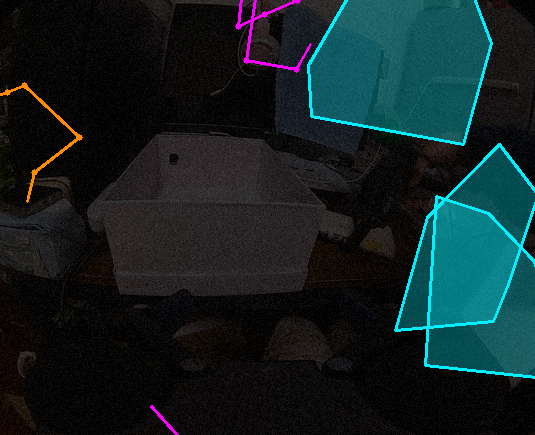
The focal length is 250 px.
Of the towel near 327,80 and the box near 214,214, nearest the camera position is the box.
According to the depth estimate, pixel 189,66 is 48 cm from the camera.
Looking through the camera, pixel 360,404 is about 4 cm away.
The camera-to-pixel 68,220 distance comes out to 23 cm.
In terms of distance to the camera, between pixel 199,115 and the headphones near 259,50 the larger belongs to pixel 199,115.
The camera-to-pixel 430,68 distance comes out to 50 cm.
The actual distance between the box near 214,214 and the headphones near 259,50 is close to 46 cm.
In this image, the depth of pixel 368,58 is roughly 53 cm.
